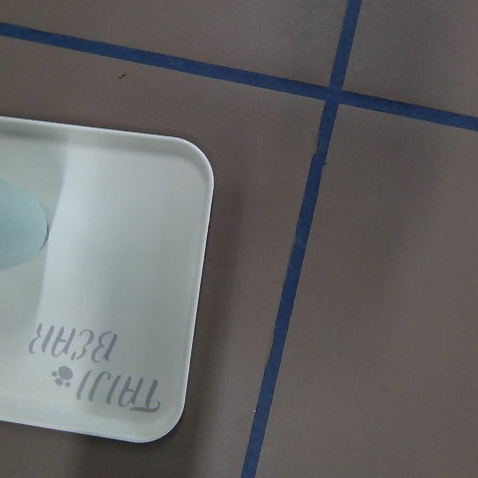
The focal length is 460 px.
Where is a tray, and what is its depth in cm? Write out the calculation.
Location: (125, 300)
Opposite edges: (36, 425), (72, 125)
Span in the image = sqrt((72 - 36)^2 + (425 - 125)^2) = 302 px
Physical span ≈ 22.6 cm
Distance = focal length * physical span / span in the image = 460 * 22.6 / 302 = 34.4 cm
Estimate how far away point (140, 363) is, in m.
0.343
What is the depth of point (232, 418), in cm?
34.1
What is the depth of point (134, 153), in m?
0.346
